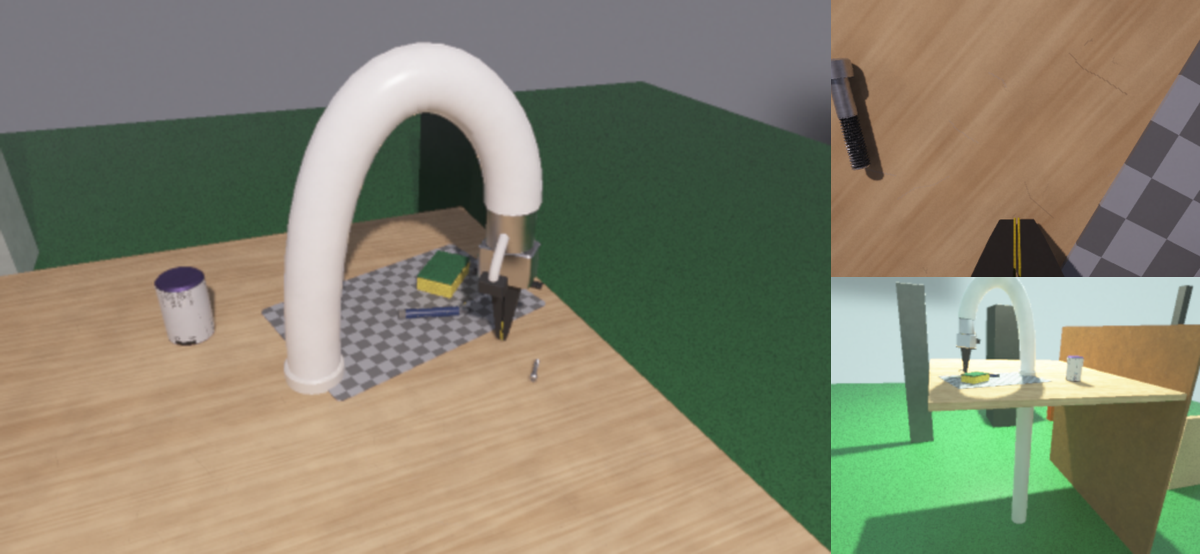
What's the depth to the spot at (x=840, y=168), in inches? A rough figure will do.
6
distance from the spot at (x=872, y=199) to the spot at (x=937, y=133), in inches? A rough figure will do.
2
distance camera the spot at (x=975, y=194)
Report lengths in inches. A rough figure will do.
6
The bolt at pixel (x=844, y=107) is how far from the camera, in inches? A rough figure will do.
5
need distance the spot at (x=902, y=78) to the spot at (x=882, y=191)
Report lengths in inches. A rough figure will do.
2
